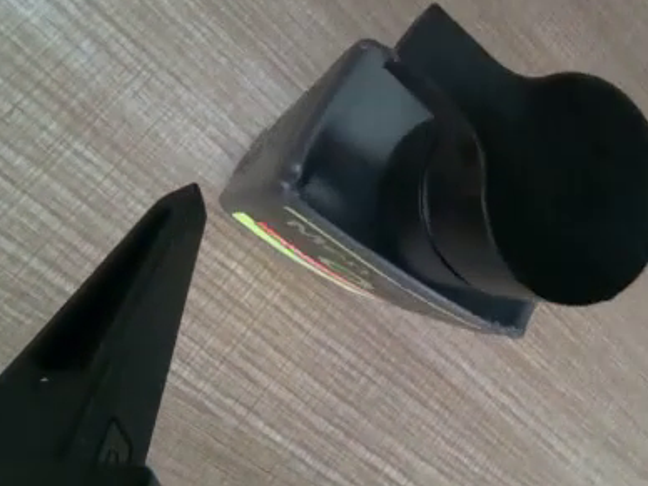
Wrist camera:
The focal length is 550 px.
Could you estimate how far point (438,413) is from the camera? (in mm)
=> Approximately 206 millimeters.
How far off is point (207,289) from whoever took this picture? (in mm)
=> Approximately 184 millimeters.
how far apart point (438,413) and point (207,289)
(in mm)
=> Approximately 98 millimeters.
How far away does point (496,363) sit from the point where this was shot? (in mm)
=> Approximately 212 millimeters.
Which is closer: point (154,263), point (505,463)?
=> Point (154,263).
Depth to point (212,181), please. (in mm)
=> Approximately 180 millimeters.
